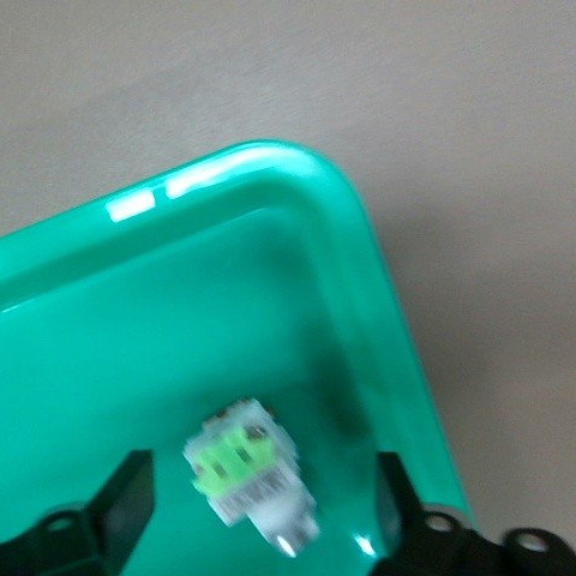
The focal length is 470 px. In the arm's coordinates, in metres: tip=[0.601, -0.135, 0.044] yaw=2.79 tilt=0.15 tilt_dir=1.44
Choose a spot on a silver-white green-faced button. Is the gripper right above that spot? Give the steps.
Silver-white green-faced button: pixel (247, 474)
Where the gripper would land: (266, 434)
Error right in the picture ≈ -0.008 m
Error up in the picture ≈ -0.016 m
Picture right, in the arm's axes = (cos(yaw), sin(yaw)) = (cos(2.79), sin(2.79)) = (-0.939, 0.344)
Picture up, in the arm's axes = (-sin(yaw), cos(yaw)) = (-0.344, -0.939)
Move = error right × picture right + error up × picture up = -0.008 × (-0.939, 0.344) + (-0.016) × (-0.344, -0.939) = (0.013, 0.012) m
Goal = tip + move = (0.601, -0.135) + (0.013, 0.012) = (0.614, -0.123) m
Length of the move = √(0.013² + 0.012²) = 0.018 m
Lined up (within 0.02 m)? 0.018 < 0.02, so yes
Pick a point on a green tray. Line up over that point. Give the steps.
Green tray: pixel (87, 336)
Where the gripper would land: (266, 434)
Error right in the picture ≈ -0.076 m
Error up in the picture ≈ 0.036 m
Picture right, in the arm's axes = (cos(yaw), sin(yaw)) = (cos(2.79), sin(2.79)) = (-0.939, 0.344)
Picture up, in the arm's axes = (-sin(yaw), cos(yaw)) = (-0.344, -0.939)
Move = error right × picture right + error up × picture up = -0.076 × (-0.939, 0.344) + 0.036 × (-0.344, -0.939) = (0.059, -0.060) m
Goal = tip + move = (0.601, -0.135) + (0.059, -0.060) = (0.660, -0.195) m
Length of the move = √(0.059² + (-0.060)²) = 0.084 m
Already lined up (within 0.02 m)? 0.084 ≥ 0.02, so no
